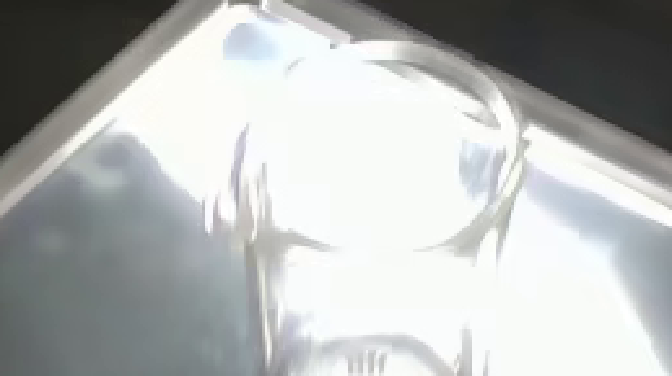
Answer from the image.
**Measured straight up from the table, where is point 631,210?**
roughly 7.3 centimetres

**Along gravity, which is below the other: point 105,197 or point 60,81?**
point 60,81

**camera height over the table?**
roughly 37.0 centimetres

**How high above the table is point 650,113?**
roughly 0.0 centimetres

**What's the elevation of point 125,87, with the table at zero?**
roughly 7.4 centimetres

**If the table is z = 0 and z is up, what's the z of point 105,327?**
roughly 7.4 centimetres

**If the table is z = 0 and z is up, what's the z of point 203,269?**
roughly 7.3 centimetres

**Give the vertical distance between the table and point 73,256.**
roughly 7.4 centimetres

